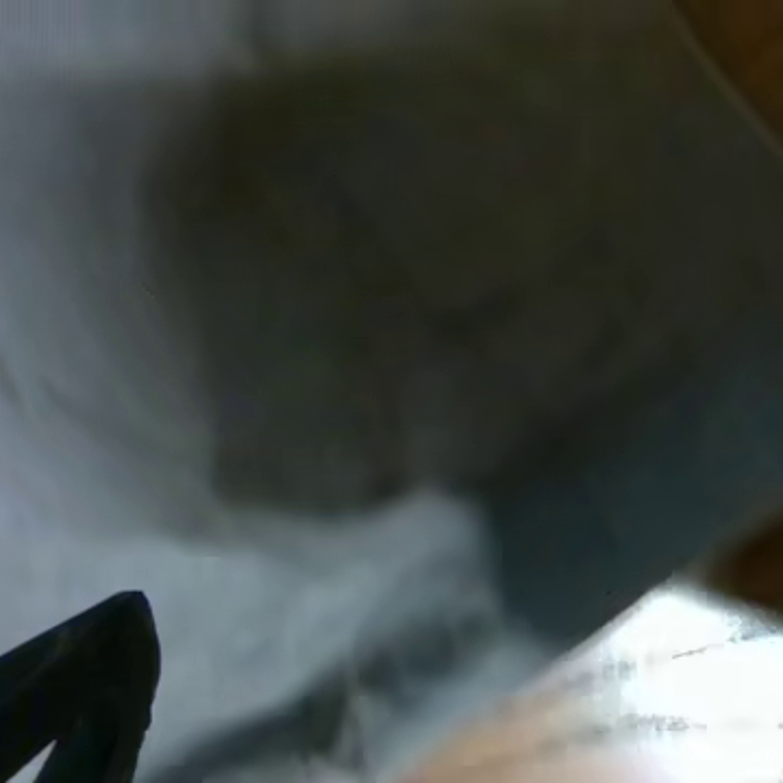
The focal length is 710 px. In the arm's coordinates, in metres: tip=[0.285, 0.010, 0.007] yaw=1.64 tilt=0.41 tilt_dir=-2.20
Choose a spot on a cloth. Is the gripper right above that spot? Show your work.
Cloth: pixel (303, 327)
Going straight down, the gripper lands at: (534, 578)
Error right in the picture ≈ -0.041 m
Error up in the picture ≈ 0.040 m
Picture right, in the arm's axes = (cos(yaw), sin(yaw)) = (cos(1.64), sin(1.64)) = (-0.069, 0.998)
Picture up, in the arm's axes = (-sin(yaw), cos(yaw)) = (-0.998, -0.069)
Move = error right * picture right + error up * picture up = -0.041 * (-0.069, 0.998) + 0.040 * (-0.998, -0.069) = (-0.037, -0.044) m
Target = tip + move = (0.285, 0.010) + (-0.037, -0.044) = (0.248, -0.034) m
Distance to move = sqrt((-0.037)^2 + (-0.044)^2) = 0.057 m
Lined up (within 0.02 m)? 0.057 >= 0.02, so no
